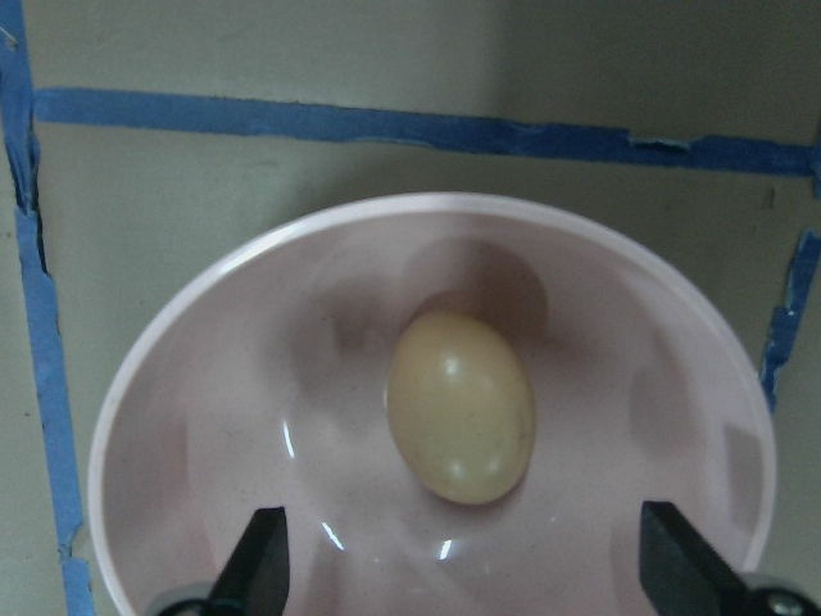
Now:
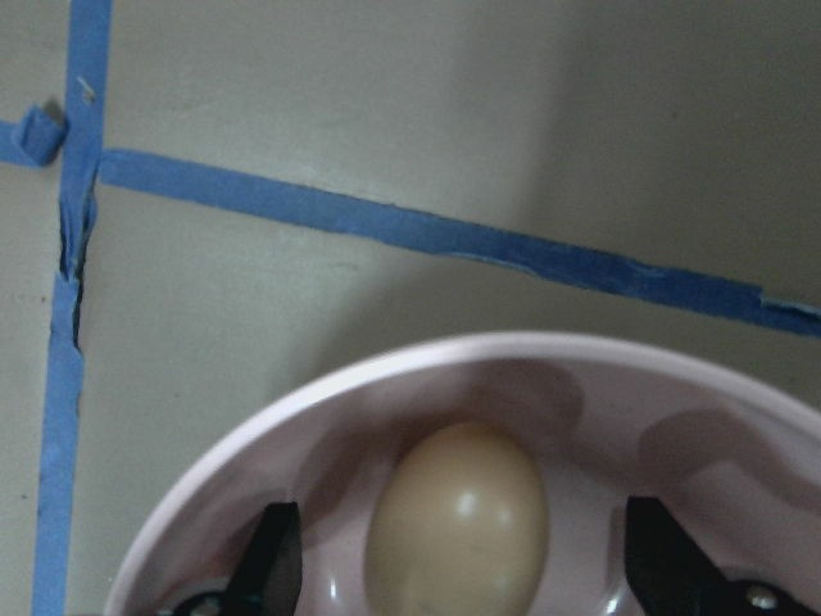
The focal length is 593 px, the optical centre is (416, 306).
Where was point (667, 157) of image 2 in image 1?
[528, 23]
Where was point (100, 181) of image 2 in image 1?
[37, 120]
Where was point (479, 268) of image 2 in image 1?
[382, 149]
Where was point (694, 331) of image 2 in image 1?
[577, 178]
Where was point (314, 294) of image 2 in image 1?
[244, 194]
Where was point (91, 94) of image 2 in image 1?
[14, 41]
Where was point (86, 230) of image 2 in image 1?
[33, 166]
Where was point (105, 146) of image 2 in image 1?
[36, 87]
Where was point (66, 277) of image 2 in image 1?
[24, 211]
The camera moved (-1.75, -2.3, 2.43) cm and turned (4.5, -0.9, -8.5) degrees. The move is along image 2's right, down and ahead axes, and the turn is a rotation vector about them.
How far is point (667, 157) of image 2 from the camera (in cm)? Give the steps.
In image 1: (528, 23)
Lens distortion: small
With the camera's turn undone = (528, 23) rotated by (-4.5, 0.9, 8.5) degrees = (570, 97)
Disparity in x = 570 - 667 = -97 px
Pixels from centre = 570 - 416 = 154 px
Depth = (focal length * move right - pixels from centre * move ahead) / disparity = (593 * (-1.75) - 154 * 2.43) / (-97) = (-1037.75 - 374.22) / (-97) = -1411.97 / (-97) = 14.6 cm
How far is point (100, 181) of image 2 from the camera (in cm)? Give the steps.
In image 1: (37, 120)
Lens distortion: small
With the camera's turn undone = (37, 120) rotated by (-4.5, 0.9, 8.5) degrees = (86, 120)
Disparity in y = 120 - 181 = -61 px
Pixels from centre = 120 - 306 = -186 px
Depth = (focal length * move down - pixels from centre * move ahead) / disparity = (593 * (-2.3) - (-186) * 2.43) / (-61) = (-1363.9 - (-451.98)) / (-61) = -911.92 / (-61) = 14.9 cm
